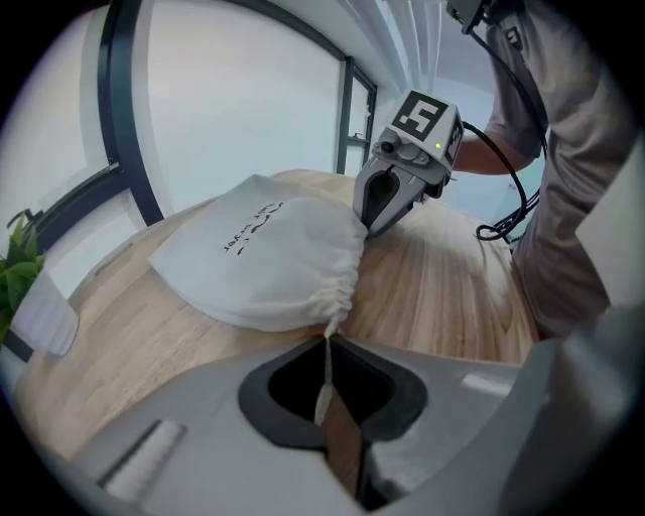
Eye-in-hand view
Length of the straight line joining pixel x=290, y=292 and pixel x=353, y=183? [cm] Estimated: 42.9 centimetres.
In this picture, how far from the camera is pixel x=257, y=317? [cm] Roughly 12.3 centimetres from the viewpoint.
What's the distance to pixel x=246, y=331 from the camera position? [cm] The depth is 11.9 centimetres.
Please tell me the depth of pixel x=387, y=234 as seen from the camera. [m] Around 0.229 metres.
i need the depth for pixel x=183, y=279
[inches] It's roughly 5.5 inches from the lens.
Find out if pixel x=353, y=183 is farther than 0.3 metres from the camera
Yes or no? yes
